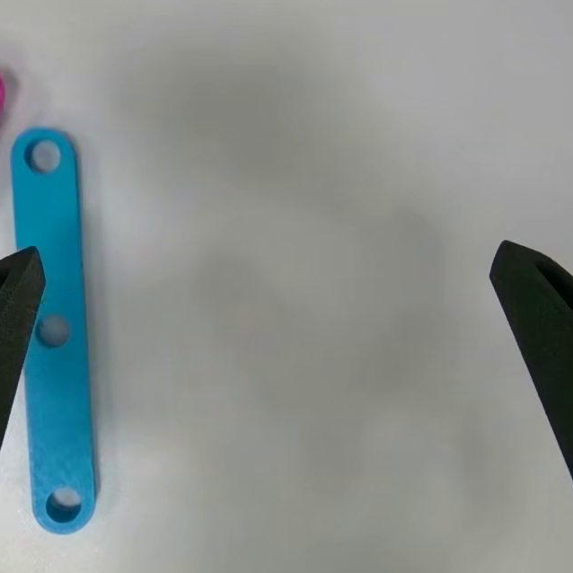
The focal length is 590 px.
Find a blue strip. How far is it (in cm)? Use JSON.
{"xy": [45, 193], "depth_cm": 16.8}
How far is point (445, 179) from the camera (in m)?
0.198
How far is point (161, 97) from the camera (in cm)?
18.1
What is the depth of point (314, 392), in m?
0.189
